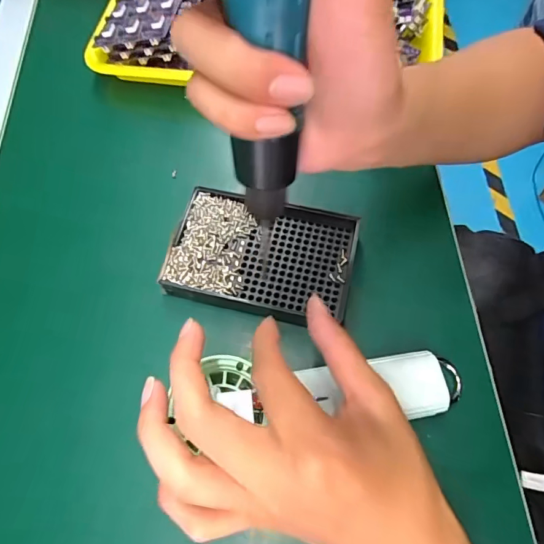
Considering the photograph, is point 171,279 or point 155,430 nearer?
point 155,430

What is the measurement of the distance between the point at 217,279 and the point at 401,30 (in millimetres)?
309

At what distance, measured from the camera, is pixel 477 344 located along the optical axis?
30.9 cm

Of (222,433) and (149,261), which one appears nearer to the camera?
(222,433)

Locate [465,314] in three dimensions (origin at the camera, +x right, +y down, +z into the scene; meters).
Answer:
(0.146, 0.032, 0.321)

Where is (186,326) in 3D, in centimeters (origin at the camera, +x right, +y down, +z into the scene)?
(-4.3, 2.7, 21.1)

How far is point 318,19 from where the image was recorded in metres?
0.154

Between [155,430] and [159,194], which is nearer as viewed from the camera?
[155,430]

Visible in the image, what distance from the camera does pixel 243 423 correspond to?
0.189 metres

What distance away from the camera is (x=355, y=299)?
313mm

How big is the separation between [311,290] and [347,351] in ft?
0.334

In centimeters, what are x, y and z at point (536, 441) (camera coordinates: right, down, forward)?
(23.4, 15.0, 37.5)

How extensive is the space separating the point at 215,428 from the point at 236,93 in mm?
138

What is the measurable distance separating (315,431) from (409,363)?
0.128 m

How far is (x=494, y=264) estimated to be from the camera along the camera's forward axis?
0.471 meters

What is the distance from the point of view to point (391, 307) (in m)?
0.314

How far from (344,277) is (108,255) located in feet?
1.214

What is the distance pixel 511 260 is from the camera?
1.542ft

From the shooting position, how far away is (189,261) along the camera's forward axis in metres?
0.325

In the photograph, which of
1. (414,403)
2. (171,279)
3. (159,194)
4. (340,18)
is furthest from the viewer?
(159,194)

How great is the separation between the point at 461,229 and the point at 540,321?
0.508ft

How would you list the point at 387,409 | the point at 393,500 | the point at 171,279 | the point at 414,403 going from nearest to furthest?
the point at 393,500, the point at 387,409, the point at 414,403, the point at 171,279

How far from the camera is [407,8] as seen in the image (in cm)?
42.4
